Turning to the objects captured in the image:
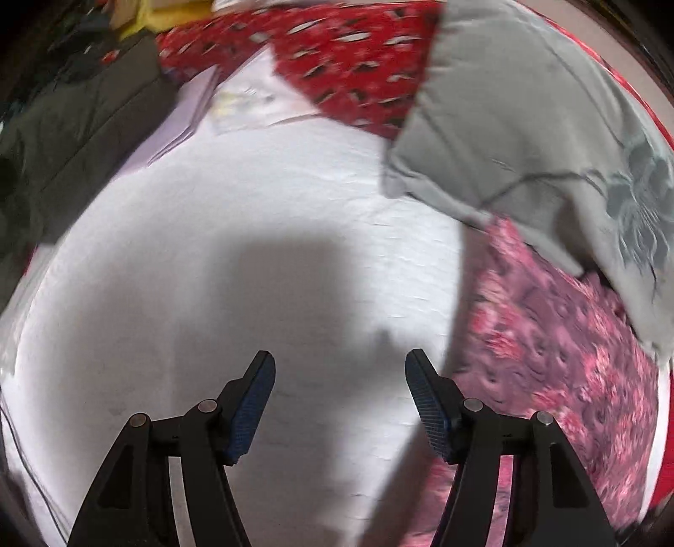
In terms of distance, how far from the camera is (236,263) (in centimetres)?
20.3

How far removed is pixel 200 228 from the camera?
8.33 inches

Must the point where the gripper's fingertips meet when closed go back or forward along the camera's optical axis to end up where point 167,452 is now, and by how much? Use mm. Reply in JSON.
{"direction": "back", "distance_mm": 73}

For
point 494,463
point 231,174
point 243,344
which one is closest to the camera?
point 494,463

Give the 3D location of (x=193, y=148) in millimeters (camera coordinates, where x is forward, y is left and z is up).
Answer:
(257, 182, 170)

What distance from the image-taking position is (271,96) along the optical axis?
1.006ft

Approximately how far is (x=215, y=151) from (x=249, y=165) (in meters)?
0.06

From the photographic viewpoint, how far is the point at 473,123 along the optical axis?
178 mm

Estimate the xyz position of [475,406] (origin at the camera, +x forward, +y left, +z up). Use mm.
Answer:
(72, -46, -41)

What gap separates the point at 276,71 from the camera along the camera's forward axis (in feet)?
0.94

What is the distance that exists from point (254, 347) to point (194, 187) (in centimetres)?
18.2

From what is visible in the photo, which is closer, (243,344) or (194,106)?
(243,344)

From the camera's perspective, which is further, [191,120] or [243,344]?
[191,120]

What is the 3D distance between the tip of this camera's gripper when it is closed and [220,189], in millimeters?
208

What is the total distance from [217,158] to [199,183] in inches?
1.80

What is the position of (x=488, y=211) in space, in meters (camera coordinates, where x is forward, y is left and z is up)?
(0.228, -0.154, 0.075)

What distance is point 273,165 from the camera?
0.27 m

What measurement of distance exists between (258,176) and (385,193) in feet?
0.45

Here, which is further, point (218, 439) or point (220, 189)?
point (220, 189)

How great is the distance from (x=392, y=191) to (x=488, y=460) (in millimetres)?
250

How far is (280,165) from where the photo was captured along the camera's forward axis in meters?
0.27

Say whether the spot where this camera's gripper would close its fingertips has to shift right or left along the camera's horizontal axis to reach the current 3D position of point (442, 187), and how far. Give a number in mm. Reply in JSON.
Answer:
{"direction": "right", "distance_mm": 101}

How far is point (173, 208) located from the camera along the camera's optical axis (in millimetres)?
214

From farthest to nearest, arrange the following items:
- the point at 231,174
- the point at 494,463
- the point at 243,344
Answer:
1. the point at 231,174
2. the point at 243,344
3. the point at 494,463

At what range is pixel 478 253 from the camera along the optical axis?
23.5 cm

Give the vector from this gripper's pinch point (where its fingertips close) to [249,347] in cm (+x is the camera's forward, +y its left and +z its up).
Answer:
(4.5, 6.4, -1.1)

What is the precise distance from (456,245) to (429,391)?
0.19m
